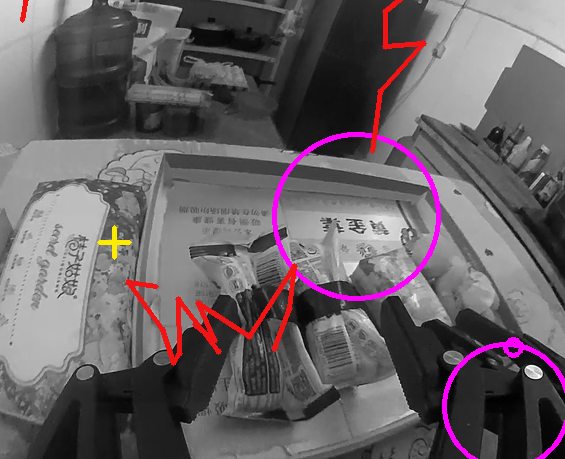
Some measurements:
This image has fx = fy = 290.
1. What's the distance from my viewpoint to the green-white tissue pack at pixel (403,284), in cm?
19.0
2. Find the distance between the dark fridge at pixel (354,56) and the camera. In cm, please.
157.2
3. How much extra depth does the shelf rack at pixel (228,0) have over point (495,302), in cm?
111.1
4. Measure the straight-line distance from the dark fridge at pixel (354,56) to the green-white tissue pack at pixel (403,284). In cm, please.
183.9
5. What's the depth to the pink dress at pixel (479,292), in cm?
20.0
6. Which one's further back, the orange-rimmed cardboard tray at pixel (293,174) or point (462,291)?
orange-rimmed cardboard tray at pixel (293,174)
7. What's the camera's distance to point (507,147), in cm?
108.0
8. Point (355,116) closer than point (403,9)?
no
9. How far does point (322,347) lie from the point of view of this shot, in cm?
14.9
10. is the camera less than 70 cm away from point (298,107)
no
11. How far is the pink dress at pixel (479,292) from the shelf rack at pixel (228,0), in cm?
189.5
